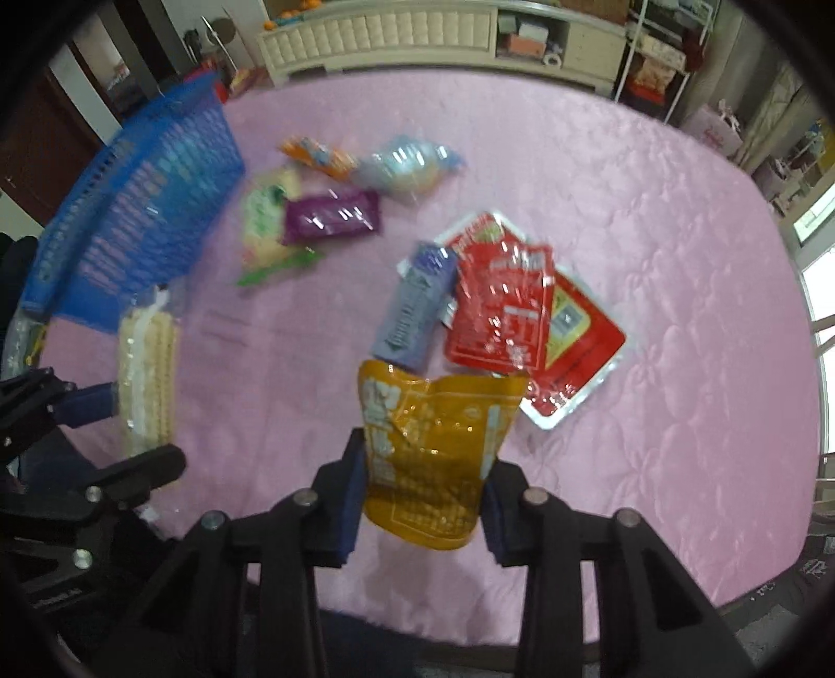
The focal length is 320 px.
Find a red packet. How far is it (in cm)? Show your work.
Location: (505, 278)
Endpoints: (457, 297), (550, 313)
Apparent span = √((550 - 457)² + (313 - 297)²) = 94 px
Real span ≈ 5.9 cm
Distance = focal length × real span / apparent span = 320 × 5.9 / 94 = 20.1 cm
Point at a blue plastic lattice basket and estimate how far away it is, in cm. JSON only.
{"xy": [172, 194], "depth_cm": 17.8}
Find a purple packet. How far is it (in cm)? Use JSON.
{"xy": [332, 215], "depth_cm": 22.9}
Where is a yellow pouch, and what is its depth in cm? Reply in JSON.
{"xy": [433, 436], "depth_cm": 9.4}
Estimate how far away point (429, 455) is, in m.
0.093
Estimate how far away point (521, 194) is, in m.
0.237
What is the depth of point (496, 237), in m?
0.220
